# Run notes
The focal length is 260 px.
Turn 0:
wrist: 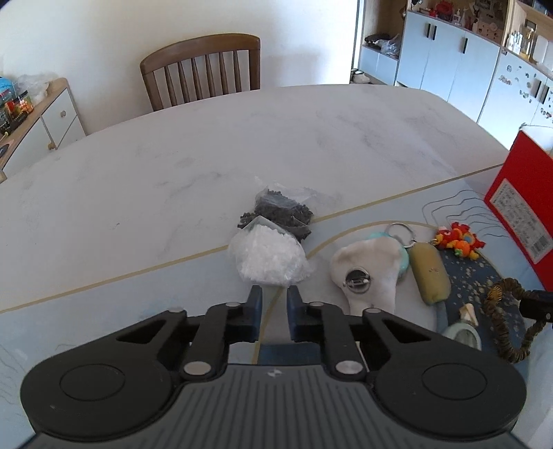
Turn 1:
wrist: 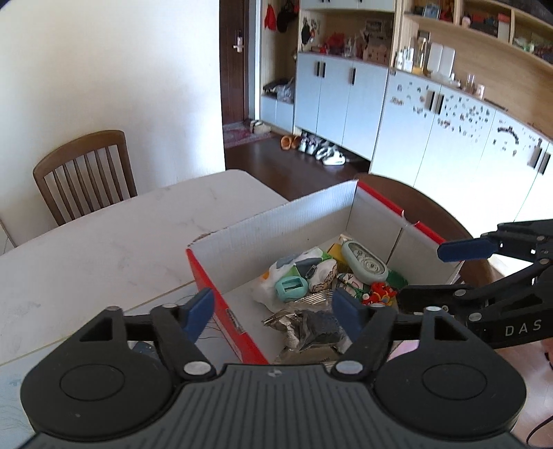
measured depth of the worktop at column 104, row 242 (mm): 417
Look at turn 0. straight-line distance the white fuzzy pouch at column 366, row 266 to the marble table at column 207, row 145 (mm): 234
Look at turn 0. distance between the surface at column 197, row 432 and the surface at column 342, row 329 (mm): 60
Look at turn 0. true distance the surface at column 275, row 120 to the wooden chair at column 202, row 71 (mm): 741
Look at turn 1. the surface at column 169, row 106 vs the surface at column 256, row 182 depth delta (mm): 454
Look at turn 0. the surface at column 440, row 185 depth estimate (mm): 253
